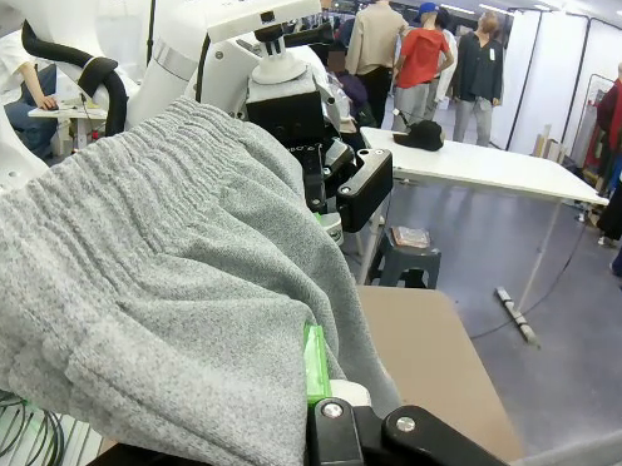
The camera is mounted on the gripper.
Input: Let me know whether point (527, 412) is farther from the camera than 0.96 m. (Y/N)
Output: Y.
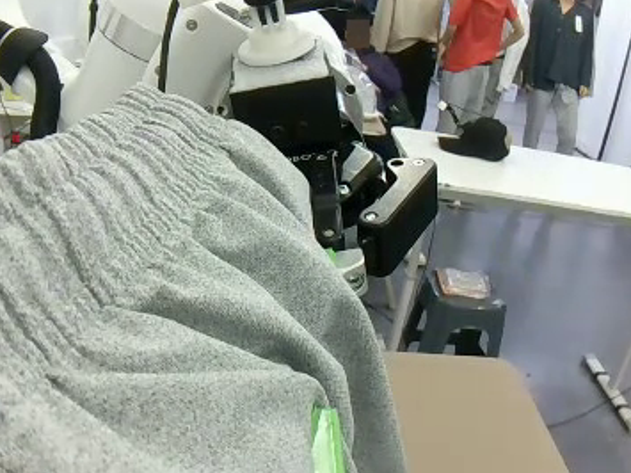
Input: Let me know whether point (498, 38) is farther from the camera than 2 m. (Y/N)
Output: Y.
